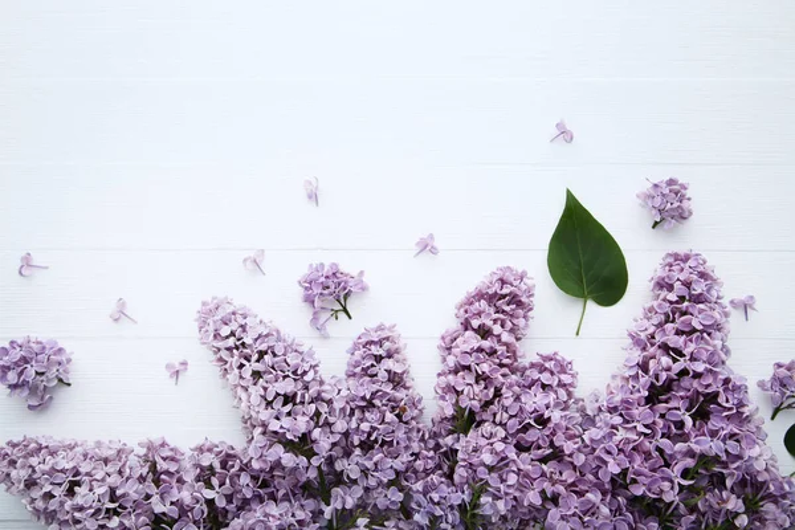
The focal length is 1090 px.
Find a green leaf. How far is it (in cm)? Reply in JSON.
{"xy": [586, 259], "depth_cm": 63.3}
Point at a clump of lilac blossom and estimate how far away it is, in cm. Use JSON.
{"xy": [329, 293], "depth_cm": 62.1}
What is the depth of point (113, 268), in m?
0.640
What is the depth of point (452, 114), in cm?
64.6
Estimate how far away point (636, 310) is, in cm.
63.3
